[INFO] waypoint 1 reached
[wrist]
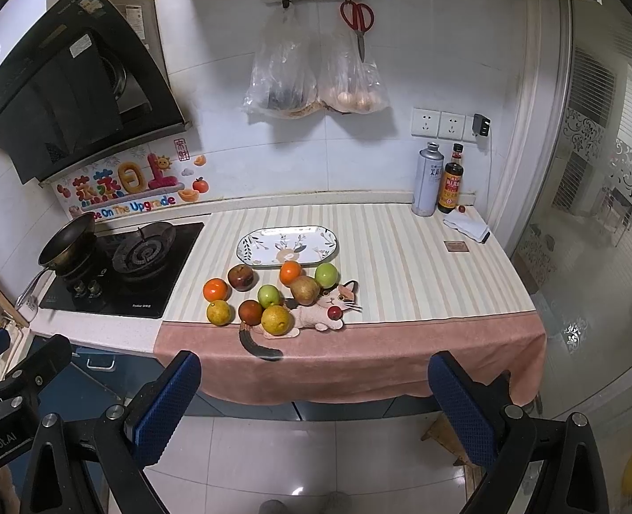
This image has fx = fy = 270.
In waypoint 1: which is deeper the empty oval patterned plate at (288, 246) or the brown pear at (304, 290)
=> The empty oval patterned plate.
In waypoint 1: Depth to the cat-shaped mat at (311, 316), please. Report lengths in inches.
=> About 23.7 in.
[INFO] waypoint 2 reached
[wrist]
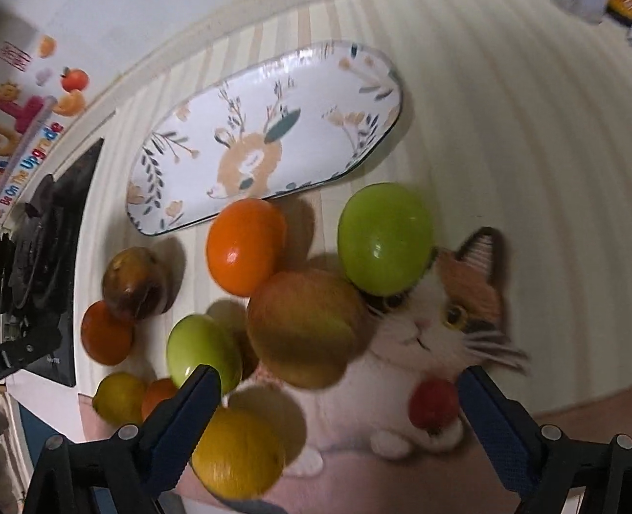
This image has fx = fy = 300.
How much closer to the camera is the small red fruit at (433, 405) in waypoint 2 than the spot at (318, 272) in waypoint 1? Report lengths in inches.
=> 19.8 in.
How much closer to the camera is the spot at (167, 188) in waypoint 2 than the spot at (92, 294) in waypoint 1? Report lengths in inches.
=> 15.8 in.
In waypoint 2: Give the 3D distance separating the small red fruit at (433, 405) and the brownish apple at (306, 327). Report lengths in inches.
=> About 3.2 in.
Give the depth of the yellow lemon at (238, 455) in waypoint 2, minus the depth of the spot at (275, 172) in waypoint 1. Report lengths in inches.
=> -28.4 in.
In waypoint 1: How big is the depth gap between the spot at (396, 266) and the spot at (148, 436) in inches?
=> About 25.1 in.
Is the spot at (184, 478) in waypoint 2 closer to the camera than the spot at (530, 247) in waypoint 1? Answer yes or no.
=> Yes.
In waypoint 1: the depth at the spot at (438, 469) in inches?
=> About 33.2 in.
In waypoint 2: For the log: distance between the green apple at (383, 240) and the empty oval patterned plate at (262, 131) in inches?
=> About 6.4 in.
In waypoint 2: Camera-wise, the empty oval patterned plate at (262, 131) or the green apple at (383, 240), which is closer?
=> The green apple.
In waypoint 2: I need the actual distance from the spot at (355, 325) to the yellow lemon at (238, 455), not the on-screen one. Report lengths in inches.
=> About 4.0 in.
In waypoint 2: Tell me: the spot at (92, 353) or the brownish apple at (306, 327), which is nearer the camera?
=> The brownish apple at (306, 327).
